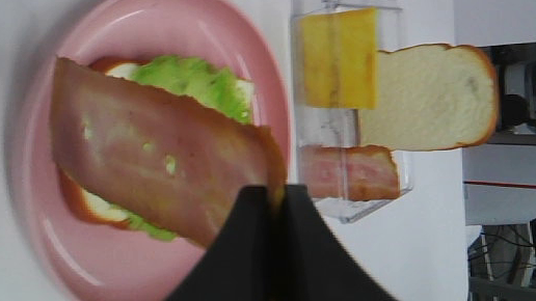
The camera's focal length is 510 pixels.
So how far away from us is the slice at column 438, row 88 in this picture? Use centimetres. 48.6 centimetres
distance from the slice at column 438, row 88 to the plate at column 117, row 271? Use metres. 0.325 metres
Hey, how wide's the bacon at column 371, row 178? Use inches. 1.7 inches
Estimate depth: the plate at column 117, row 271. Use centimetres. 31.2 centimetres
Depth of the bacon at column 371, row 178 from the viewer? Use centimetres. 40.9 centimetres
